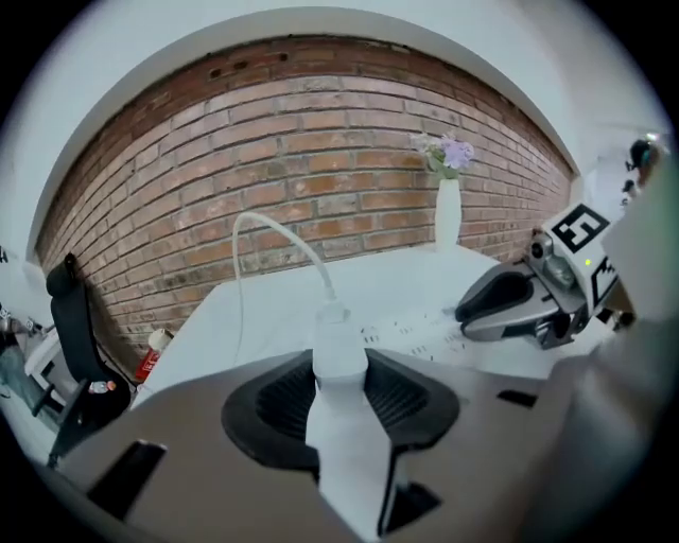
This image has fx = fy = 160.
The distance from the camera to the brick wall at (265, 147) is 32.5 centimeters.
A straight line from the charger at (341, 345) to point (333, 285) would be 24.1 centimeters long.
Relative to the camera, the charger at (341, 345) sits at a depth of 10.5 centimeters.
Looking through the camera, the strip at (419, 333) is about 16.7 centimeters away.
Of point (325, 127) and point (368, 364), the one in front from the camera's view is point (368, 364).
